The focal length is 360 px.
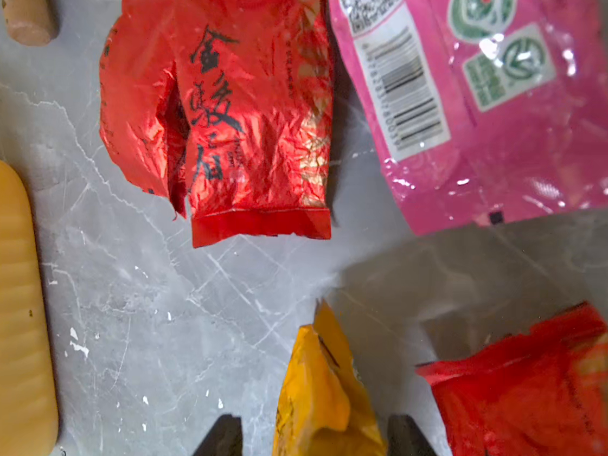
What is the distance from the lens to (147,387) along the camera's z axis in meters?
0.225

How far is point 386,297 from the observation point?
0.459 ft

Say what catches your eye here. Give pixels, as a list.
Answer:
- yellow sachet [317, 367]

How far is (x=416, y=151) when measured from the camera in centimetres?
9.7

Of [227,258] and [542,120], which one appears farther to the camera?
[227,258]

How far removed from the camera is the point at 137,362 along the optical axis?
22.8 centimetres

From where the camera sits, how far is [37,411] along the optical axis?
10.38 inches

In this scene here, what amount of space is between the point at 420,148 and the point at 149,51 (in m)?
0.121

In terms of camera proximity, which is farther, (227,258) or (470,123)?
(227,258)

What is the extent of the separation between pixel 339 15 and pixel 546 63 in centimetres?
5.5

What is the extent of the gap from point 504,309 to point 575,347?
0.026 meters

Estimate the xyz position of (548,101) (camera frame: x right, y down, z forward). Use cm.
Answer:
(5.1, -2.4, 7.5)

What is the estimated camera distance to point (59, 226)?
0.259 m

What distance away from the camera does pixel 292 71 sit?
12.2 centimetres

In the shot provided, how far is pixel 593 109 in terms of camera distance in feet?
0.232

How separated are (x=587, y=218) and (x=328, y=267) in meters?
0.087

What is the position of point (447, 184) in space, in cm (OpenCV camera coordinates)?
(3.8, -1.1, 9.7)

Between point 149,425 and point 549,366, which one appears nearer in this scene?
point 549,366
